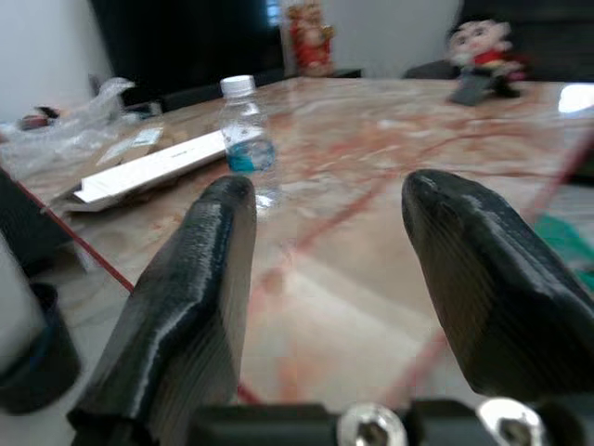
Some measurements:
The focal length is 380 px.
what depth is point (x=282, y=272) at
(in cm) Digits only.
30.2

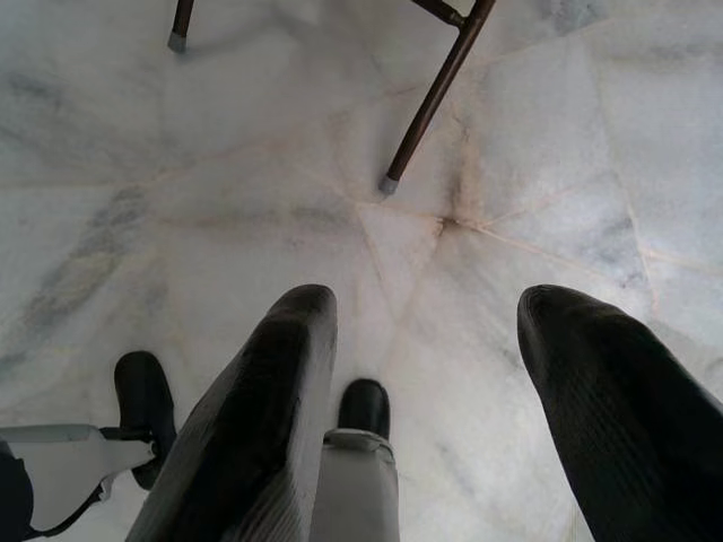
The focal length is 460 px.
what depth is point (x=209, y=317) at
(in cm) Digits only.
67.7

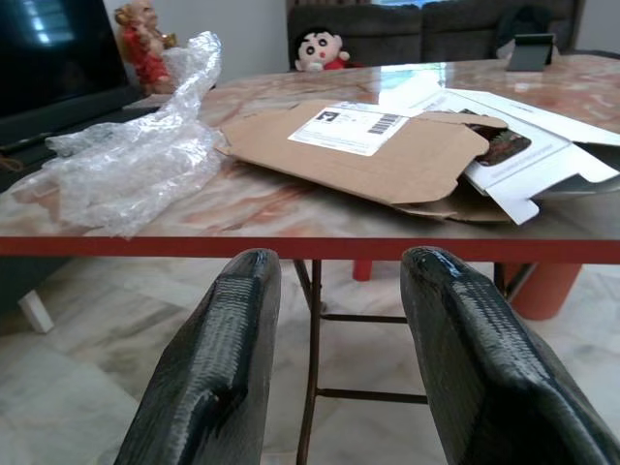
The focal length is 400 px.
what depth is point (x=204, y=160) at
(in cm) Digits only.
37.8

